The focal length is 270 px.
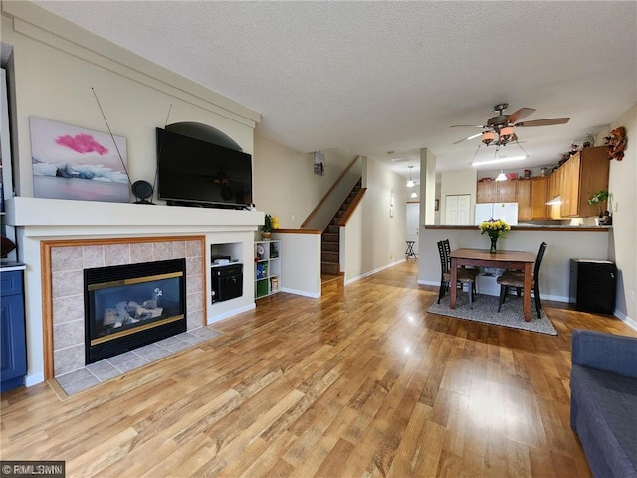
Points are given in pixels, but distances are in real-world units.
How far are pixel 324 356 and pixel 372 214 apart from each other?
442 cm

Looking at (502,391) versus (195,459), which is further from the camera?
(502,391)

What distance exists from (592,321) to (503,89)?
3.08m

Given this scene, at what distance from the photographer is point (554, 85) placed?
287 centimetres

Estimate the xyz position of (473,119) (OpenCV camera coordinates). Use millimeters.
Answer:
(2187, -1681, 3820)

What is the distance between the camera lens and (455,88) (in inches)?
115

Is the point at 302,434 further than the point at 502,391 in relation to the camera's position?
No

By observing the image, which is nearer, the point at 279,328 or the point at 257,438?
the point at 257,438

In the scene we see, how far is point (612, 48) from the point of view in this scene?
225cm

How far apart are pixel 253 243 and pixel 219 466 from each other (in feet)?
8.84

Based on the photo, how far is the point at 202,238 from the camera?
314cm

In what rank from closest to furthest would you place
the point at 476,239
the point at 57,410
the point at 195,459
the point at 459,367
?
the point at 195,459 → the point at 57,410 → the point at 459,367 → the point at 476,239

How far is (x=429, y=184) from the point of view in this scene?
220 inches

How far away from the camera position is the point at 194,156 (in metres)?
3.01

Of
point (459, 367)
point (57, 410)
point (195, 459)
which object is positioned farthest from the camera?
point (459, 367)

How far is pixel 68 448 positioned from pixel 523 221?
877cm

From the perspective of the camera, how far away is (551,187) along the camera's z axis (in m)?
6.16

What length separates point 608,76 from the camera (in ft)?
8.80

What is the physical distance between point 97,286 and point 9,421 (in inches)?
38.8

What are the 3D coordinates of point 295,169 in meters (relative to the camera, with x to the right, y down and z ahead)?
(-0.47, -1.39, 5.45)

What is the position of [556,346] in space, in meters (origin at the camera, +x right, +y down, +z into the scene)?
(2.40, 1.08, 2.72)

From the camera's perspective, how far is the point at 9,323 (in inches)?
73.6

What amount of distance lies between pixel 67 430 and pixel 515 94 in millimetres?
4852
